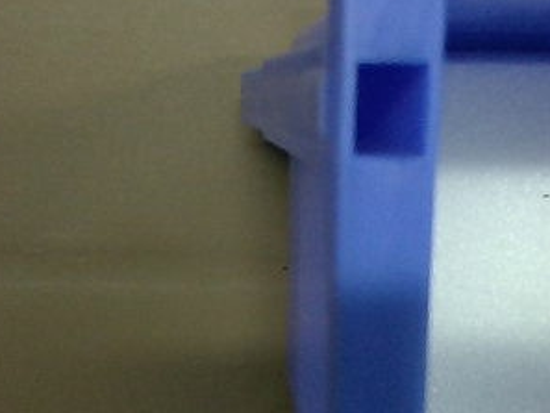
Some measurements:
Prompt: What's the distance between point column 49, row 250 and point column 278, row 189 in centimeters? Round it. Return JSON.
Response: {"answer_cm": 7}

Prompt: What's the distance between point column 63, row 282 and point column 100, row 17 in centimeters? Round it. Return JSON.
Response: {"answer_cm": 8}

Prompt: What's the distance between point column 137, row 362 and point column 219, row 160 in centimeters? Round it. Return JSON.
Response: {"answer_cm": 7}

Prompt: What's the distance from my viewpoint to point column 549, row 73 in centimeters? Round it. Return JSON.
Response: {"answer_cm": 22}

